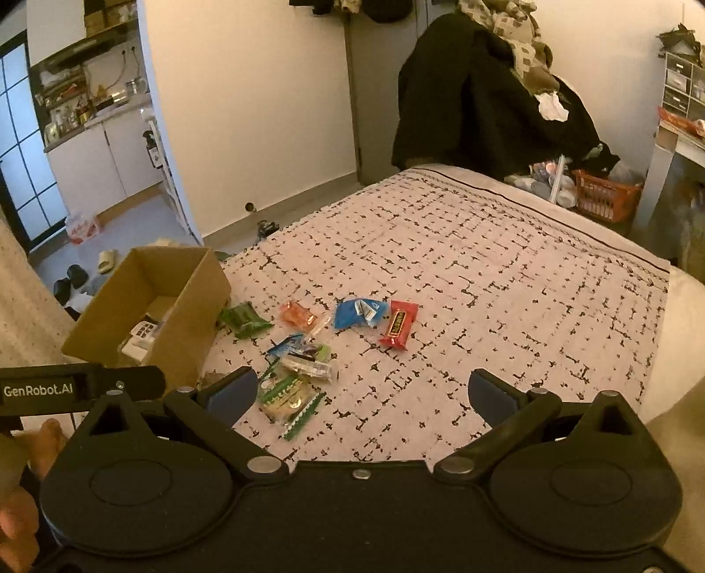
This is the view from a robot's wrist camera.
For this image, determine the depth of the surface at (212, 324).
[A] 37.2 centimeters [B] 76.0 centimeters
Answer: [A]
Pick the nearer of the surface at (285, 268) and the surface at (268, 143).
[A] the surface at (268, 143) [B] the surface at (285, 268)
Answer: [B]
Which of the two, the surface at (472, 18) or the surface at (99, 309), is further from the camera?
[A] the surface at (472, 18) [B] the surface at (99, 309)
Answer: [A]
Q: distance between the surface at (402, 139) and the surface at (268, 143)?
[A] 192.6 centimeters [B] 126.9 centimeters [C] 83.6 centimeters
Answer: [C]
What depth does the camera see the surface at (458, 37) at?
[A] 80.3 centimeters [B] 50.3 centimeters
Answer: [B]
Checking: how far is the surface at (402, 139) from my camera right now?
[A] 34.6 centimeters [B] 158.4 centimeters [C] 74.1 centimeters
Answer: [C]
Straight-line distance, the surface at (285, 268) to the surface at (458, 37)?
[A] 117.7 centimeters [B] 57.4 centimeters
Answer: [B]
